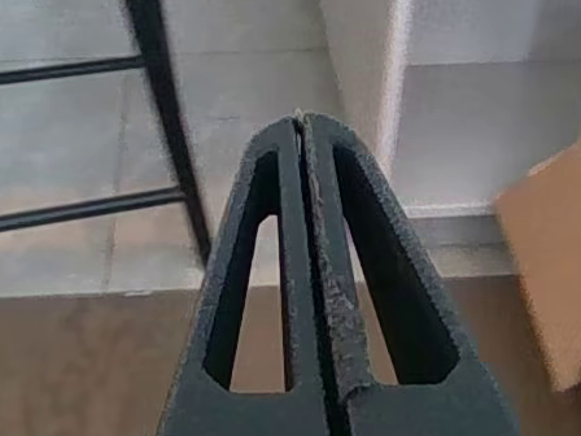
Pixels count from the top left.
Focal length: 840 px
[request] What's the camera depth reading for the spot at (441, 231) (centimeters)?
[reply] About 120.5 centimetres.
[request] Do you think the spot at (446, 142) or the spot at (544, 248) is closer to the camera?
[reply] The spot at (544, 248).
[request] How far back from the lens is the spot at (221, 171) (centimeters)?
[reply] About 133.1 centimetres.
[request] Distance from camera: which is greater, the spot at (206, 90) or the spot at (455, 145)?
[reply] The spot at (206, 90).
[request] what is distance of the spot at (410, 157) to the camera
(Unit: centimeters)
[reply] About 115.8 centimetres.
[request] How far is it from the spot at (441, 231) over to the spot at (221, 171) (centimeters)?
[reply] About 36.1 centimetres.
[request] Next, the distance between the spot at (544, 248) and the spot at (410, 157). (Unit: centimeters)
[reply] About 25.3 centimetres.
